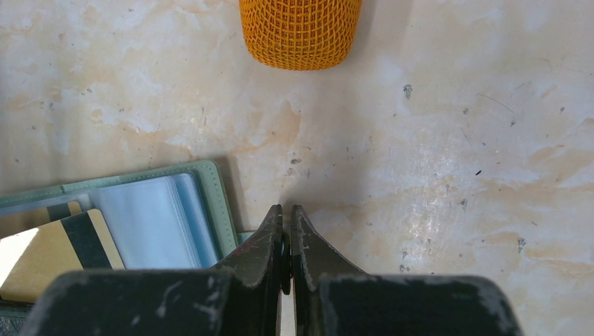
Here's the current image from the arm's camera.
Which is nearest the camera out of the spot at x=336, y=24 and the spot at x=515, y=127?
spot at x=336, y=24

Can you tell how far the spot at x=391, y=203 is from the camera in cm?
14.1

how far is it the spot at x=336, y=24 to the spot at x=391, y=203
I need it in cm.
8.2

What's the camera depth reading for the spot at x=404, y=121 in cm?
13.4

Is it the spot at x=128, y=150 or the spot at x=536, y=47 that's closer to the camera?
spot at x=536, y=47

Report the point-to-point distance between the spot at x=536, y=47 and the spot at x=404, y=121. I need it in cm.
5.7

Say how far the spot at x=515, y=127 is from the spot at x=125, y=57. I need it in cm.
18.9

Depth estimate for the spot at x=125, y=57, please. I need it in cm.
15.7

